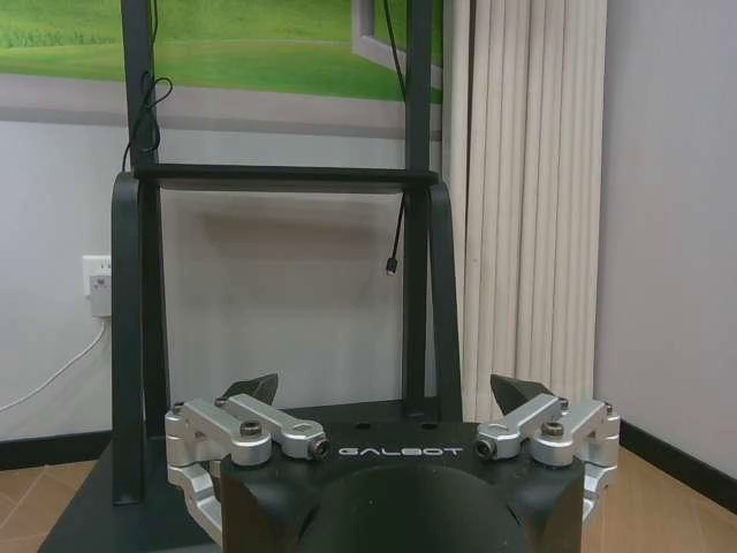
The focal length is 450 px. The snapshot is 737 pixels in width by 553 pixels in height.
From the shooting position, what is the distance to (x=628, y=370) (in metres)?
0.993

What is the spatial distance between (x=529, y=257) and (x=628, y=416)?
1.370 feet

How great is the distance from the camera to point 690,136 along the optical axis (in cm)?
83.0

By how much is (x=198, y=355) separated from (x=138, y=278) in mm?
327

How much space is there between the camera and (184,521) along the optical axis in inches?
25.74

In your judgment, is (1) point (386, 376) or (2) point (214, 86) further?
(1) point (386, 376)

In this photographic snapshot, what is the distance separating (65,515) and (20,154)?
2.141 feet

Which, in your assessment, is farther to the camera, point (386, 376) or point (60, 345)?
point (386, 376)

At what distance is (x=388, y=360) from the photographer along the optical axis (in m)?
1.099

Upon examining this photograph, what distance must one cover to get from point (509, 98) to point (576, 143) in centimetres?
19.2

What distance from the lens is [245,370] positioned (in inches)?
39.74

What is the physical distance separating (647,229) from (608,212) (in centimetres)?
11.1

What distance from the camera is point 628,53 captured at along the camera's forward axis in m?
0.949

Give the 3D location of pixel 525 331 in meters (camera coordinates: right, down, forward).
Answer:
(0.368, 0.118, 1.018)

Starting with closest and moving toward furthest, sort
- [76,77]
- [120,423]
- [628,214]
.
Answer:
[120,423] → [76,77] → [628,214]

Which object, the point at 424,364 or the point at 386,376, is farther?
the point at 386,376

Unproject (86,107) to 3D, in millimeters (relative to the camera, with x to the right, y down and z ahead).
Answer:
(-539, -334, 867)

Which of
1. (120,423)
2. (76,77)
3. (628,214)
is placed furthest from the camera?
(628,214)

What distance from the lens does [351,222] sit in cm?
103.5

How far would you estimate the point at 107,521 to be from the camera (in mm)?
654

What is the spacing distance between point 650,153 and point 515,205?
11.01 inches

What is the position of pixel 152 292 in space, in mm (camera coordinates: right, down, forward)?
(-392, 24, 831)

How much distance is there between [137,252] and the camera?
0.702 m
